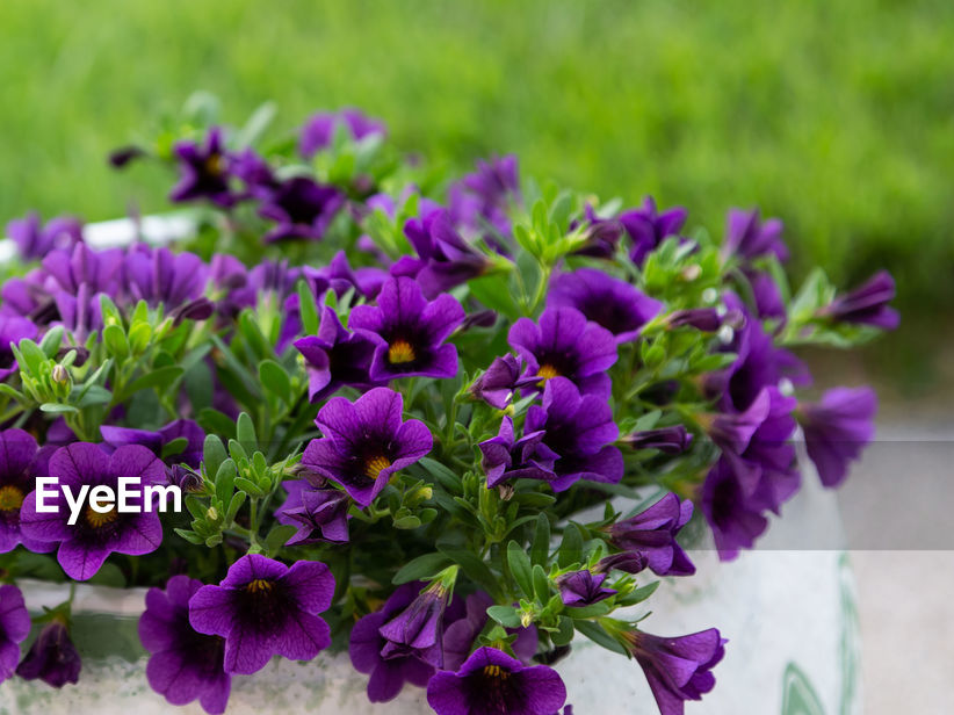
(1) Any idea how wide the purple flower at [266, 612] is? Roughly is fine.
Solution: about 3 cm
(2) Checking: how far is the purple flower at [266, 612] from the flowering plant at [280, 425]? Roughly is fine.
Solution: about 8 cm
